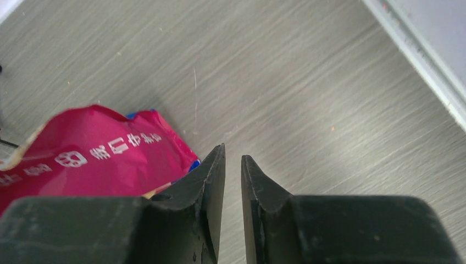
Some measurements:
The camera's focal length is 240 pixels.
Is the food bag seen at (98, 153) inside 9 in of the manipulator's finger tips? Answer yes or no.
yes
